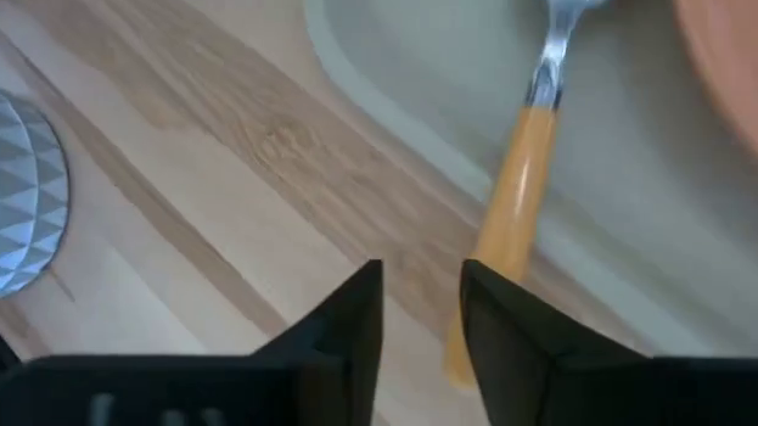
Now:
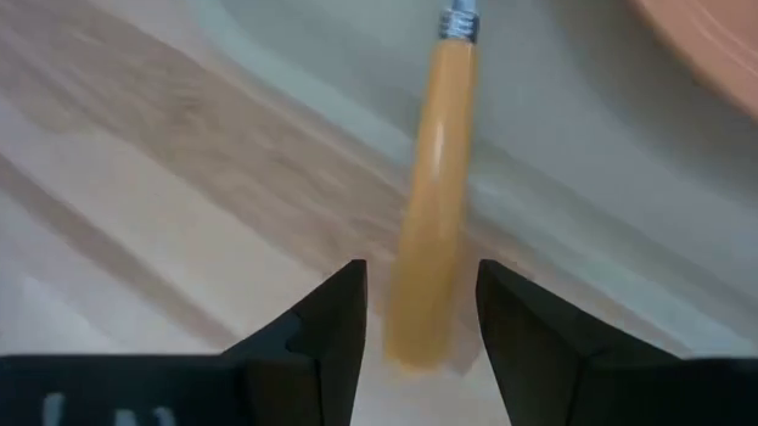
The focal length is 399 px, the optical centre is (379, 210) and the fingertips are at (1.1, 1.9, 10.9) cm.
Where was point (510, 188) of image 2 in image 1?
[575, 236]
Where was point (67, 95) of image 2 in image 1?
[175, 96]
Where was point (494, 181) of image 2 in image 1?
[561, 228]
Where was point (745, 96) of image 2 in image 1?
out of view
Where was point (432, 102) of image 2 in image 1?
[514, 154]
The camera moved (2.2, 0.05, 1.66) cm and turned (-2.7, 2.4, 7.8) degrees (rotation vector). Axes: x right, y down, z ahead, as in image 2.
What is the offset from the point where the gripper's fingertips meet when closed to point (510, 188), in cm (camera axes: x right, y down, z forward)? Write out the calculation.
Same point in image 1: (575, 236)
Lens distortion: small
Without the rotation = (575, 236) rotated by (2.7, -2.4, -7.8) degrees = (555, 192)
Shift in x = 555 - 510 = 45 px
Pixels from centre = 555 - 379 = 176 px
Depth = (focal length × move right - pixels from centre × move ahead) / shift = (399 × 2.2 - 176 × 1.66) / 45 = (877.8 - 292.16) / 45 = 585.64 / 45 = 13.0 cm
Right of the camera = (x - centre x) × depth / focal length = (510 - 379) × 13.0 / 399 = 4.3 cm
Down from the camera = (y - centre y) × depth / focal length = (188 - 210) × 13.0 / 399 = -0.7 cm
From the fingertips = (right, down, depth) - fingertips = (4.3, -0.7, 13.0) - (1.1, 1.9, 10.9) = (3.2, -2.6, 2.1) cm
Between the fingers? no
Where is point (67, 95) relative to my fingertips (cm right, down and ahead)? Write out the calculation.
Same point in image 1: (175, 96)
Lens distortion: small
Without the rotation = (175, 96) rotated by (2.7, -2.4, -7.8) degrees = (135, 104)
Shift in x = 135 - 67 = 68 px
Pixels from centre = 135 - 379 = -244 px
Depth = (focal length × move right - pixels from centre × move ahead) / shift = (399 × 2.2 - (-244) × 1.66) / 68 = (877.8 - (-405.04)) / 68 = 1282.84 / 68 = 18.9 cm
Right of the camera ≈ -15.1 cm
Down from the camera ≈ -5.5 cm
From the fingertips = (right, down, depth) - fingertips = (-15.1, -5.5, 18.9) - (1.1, 1.9, 10.9) = (-16.2, -7.4, 8.0) cm
Between the fingers? no
